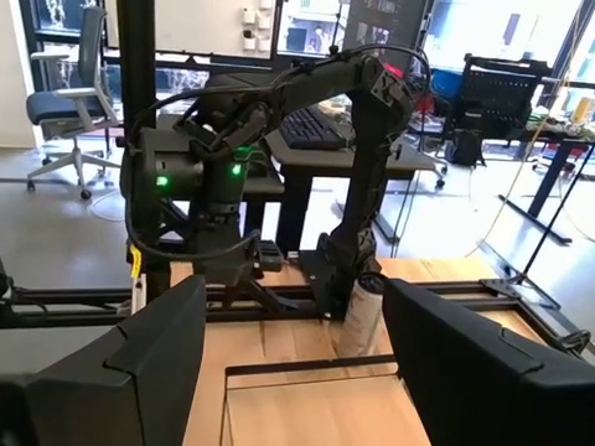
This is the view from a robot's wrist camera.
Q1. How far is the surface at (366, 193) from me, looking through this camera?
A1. The camera is 642mm from the surface at (366, 193).

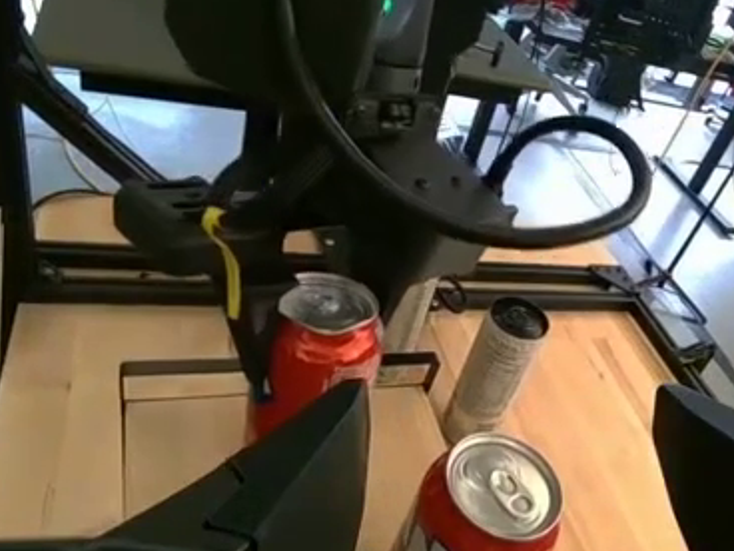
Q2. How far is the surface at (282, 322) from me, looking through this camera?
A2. The camera is 312mm from the surface at (282, 322).

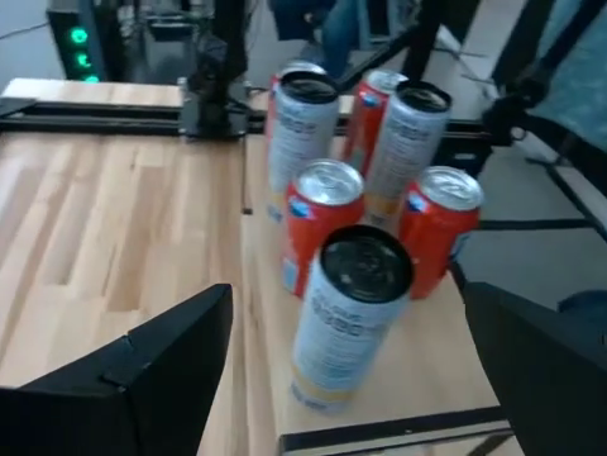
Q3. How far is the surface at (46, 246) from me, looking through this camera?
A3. The camera is 575mm from the surface at (46, 246).

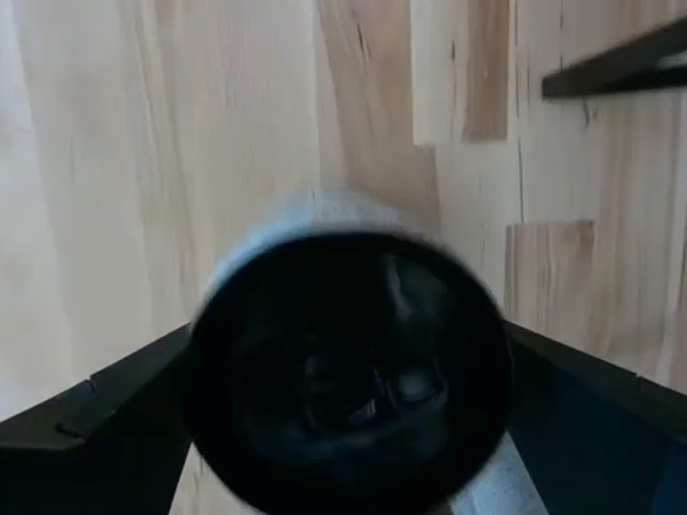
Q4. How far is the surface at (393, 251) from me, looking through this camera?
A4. The camera is 77mm from the surface at (393, 251).

